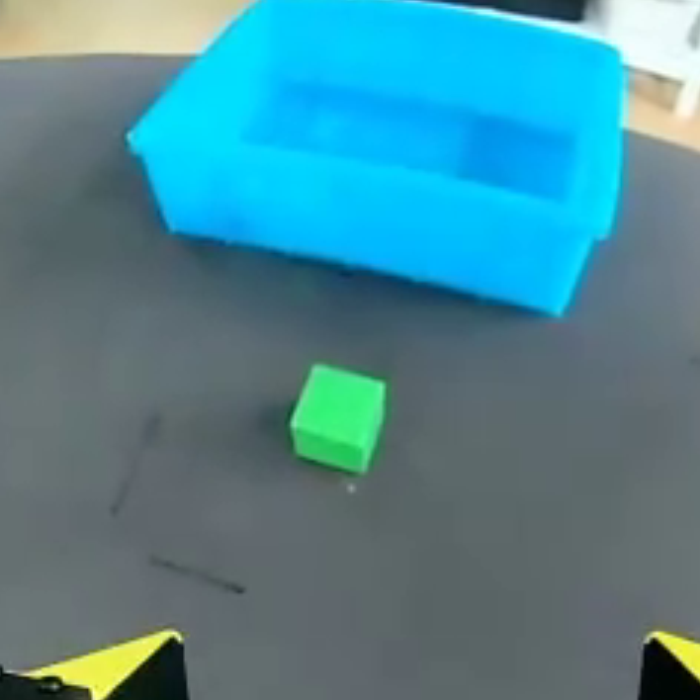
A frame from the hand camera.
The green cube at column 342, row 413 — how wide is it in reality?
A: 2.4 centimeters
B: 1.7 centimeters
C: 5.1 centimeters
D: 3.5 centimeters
D
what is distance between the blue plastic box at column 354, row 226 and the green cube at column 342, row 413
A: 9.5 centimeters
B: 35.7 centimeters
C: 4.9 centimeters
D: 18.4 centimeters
A
